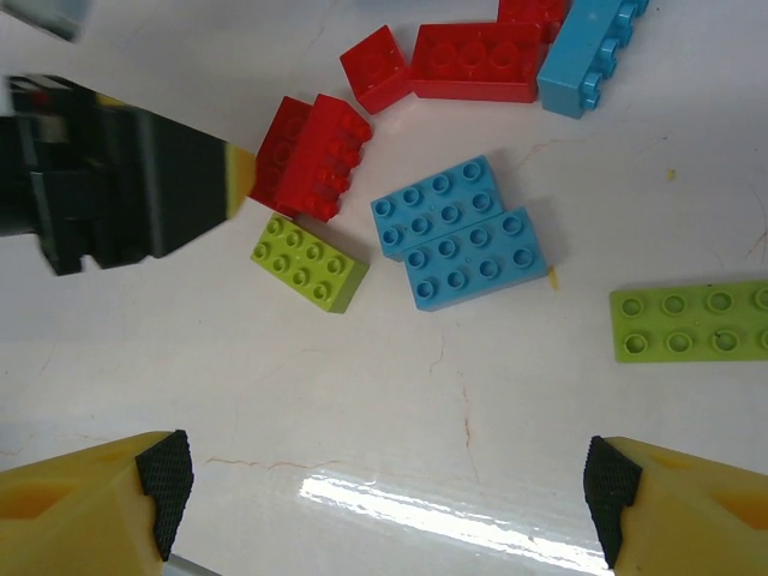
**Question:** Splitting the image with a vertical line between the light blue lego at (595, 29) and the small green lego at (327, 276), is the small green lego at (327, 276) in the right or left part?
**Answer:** Left.

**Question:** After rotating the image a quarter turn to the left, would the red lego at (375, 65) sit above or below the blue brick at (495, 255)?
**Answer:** Below.

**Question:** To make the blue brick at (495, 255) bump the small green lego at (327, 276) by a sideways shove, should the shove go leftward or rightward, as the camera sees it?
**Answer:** Leftward.

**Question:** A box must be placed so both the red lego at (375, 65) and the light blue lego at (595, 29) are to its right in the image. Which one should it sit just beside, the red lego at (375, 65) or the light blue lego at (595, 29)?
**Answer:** The red lego.

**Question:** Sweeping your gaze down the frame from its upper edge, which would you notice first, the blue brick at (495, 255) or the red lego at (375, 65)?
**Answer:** The red lego.

